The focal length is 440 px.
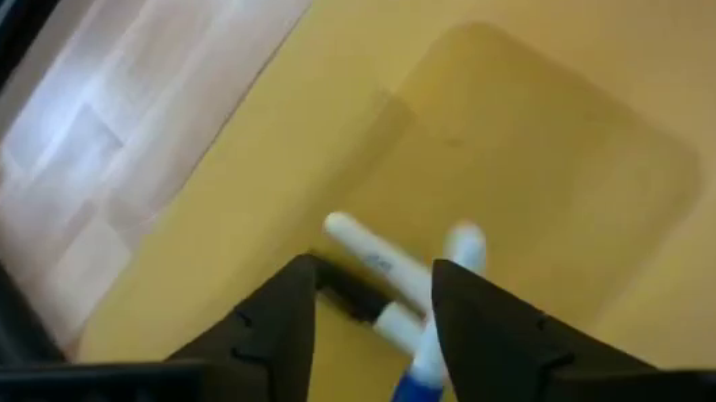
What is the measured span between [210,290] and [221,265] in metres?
0.012

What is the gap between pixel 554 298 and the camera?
157 mm

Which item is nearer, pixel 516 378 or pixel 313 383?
pixel 516 378

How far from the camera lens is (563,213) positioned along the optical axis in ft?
0.519

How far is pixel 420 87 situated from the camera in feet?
0.581

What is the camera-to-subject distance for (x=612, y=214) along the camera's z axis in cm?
15.4

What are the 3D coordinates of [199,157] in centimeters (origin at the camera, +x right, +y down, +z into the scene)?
(-7.5, -2.1, 20.5)

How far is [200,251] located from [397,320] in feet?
0.313

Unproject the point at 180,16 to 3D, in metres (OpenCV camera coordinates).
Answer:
(-0.089, -0.093, 0.216)

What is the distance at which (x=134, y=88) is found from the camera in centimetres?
22.0

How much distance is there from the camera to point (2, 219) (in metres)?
0.238

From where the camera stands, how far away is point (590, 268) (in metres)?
0.154

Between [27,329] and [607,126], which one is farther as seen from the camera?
[27,329]

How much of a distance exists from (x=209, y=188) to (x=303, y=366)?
0.131 meters

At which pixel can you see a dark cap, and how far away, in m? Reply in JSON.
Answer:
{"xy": [356, 293], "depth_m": 0.172}

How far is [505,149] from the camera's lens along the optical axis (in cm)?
16.6

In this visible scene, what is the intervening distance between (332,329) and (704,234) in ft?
0.438
